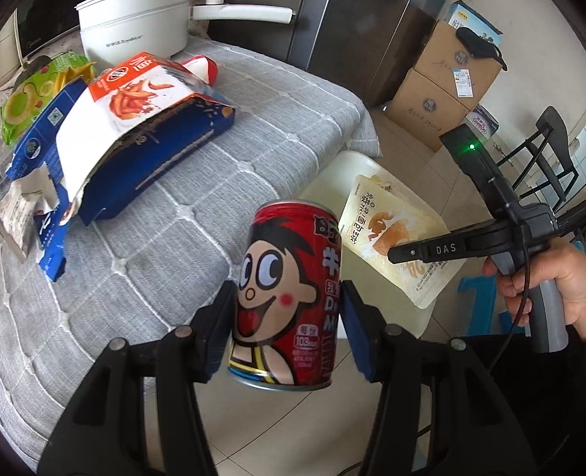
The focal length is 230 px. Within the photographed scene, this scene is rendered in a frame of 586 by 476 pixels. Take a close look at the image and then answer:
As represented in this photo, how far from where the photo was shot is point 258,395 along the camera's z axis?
37.4 centimetres

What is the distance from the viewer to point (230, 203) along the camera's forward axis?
0.612 feet

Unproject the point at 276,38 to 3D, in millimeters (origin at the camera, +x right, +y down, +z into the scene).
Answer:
(-39, -508, 432)

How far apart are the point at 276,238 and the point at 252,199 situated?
3.92 inches

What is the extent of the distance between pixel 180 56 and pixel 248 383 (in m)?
0.501

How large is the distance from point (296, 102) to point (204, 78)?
129 mm

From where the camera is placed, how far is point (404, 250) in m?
0.197

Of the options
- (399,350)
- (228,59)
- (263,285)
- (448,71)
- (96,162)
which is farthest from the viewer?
(448,71)

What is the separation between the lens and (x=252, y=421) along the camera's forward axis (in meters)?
0.345

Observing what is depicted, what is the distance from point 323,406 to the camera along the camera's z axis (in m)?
0.389

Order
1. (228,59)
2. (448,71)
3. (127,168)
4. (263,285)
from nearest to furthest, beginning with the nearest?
(263,285) < (127,168) < (228,59) < (448,71)

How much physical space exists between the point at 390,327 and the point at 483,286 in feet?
2.218

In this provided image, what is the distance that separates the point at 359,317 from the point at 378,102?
3.756ft

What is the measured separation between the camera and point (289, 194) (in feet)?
0.710

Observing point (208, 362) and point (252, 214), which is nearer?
point (208, 362)

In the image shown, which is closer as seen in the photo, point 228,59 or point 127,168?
point 127,168

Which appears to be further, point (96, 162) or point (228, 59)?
point (228, 59)

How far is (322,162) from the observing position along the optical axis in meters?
0.252

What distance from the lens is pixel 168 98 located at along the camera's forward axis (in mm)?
133

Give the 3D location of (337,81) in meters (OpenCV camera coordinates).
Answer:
(0.135, -0.462, 0.567)

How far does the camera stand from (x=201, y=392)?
348 mm

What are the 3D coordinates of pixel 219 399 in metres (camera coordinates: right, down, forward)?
(-0.138, 0.312, 0.351)

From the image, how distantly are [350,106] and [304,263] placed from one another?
0.297 meters
